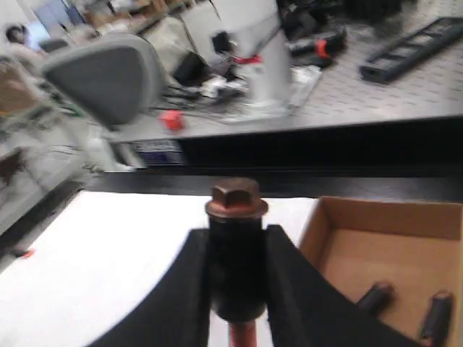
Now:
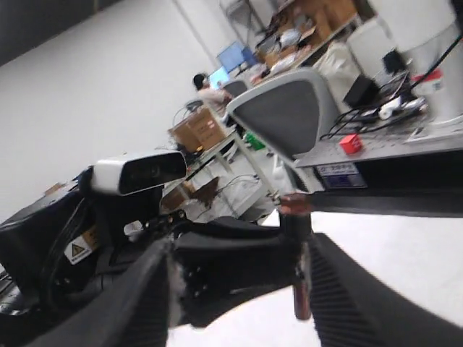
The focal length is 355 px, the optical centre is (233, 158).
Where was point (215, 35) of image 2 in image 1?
out of view
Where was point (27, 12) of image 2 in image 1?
out of view
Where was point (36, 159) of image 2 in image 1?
out of view
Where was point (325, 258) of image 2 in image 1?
on the gripper
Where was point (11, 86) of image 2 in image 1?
out of view
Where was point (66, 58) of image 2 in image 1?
out of view
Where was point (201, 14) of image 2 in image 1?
out of view
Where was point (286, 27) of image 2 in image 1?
out of view
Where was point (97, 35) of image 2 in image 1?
out of view
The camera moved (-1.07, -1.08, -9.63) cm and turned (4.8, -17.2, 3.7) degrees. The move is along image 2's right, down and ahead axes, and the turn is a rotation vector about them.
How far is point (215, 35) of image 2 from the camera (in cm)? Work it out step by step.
Same point in image 1: out of view, so can't triangulate
Depth by eye ≈ 471.5 cm
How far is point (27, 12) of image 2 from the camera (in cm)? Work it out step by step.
Same point in image 1: out of view, so can't triangulate
Depth by eye ≈ 390.0 cm
